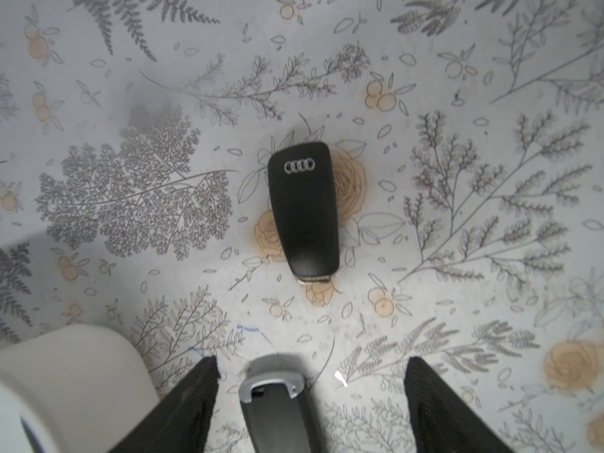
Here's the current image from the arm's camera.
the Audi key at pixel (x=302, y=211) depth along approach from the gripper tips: 0.056 meters.
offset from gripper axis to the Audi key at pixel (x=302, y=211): Left 0.005 meters, up 0.036 meters.
